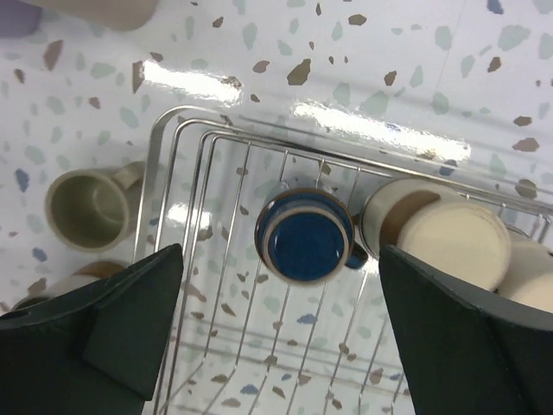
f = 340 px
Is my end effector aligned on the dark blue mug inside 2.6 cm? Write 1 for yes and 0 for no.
0
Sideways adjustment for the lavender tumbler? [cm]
20.5 to the left
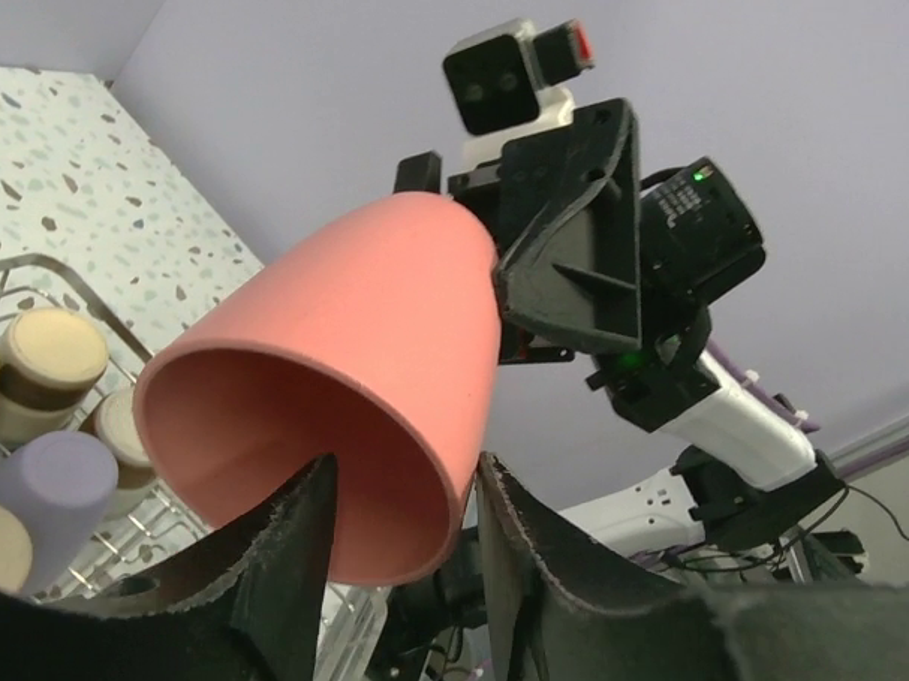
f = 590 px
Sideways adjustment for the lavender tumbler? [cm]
21.0 to the left
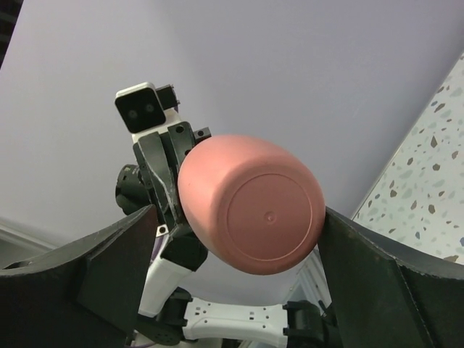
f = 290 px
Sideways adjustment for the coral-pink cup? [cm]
0.7 to the right
